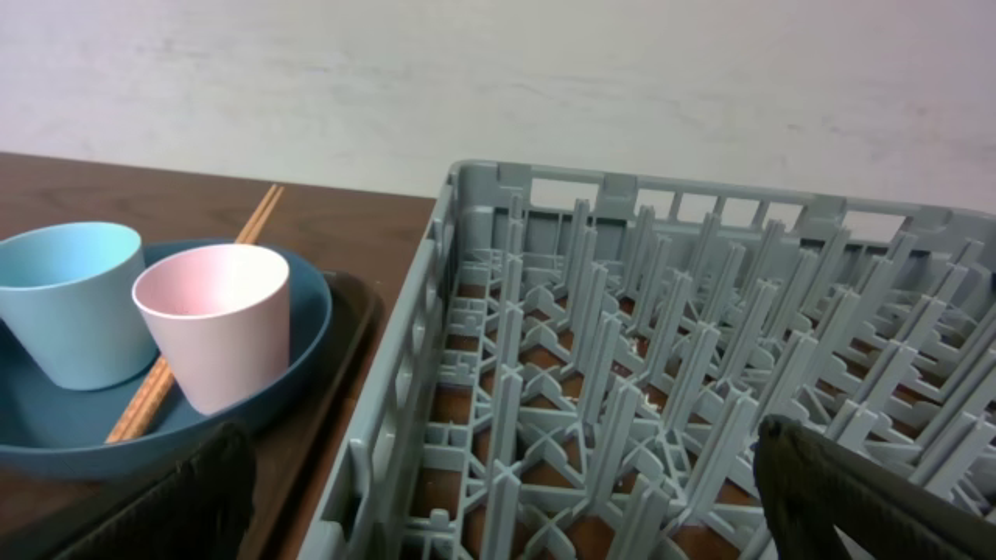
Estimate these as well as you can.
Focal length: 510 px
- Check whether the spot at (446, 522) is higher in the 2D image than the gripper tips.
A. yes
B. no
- B
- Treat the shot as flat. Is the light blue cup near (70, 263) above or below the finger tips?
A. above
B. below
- A
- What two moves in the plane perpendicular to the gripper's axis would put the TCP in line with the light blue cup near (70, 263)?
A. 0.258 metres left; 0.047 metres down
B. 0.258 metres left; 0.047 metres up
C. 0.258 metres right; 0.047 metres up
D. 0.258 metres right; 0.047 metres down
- A
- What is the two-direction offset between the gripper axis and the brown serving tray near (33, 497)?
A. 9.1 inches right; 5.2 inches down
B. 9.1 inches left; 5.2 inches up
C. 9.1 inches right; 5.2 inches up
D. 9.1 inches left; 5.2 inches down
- D
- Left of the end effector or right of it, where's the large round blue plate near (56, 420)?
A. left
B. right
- A
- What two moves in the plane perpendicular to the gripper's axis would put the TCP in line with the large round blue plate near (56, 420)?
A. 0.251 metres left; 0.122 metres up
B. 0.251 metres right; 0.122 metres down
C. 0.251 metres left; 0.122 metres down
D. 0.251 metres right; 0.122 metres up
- C
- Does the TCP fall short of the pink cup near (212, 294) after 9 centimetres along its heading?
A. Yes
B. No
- A
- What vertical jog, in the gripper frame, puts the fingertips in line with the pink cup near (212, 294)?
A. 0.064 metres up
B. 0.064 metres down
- B
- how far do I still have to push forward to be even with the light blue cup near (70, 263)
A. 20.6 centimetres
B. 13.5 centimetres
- A
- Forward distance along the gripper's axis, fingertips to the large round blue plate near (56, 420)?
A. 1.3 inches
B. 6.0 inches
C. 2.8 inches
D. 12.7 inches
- B
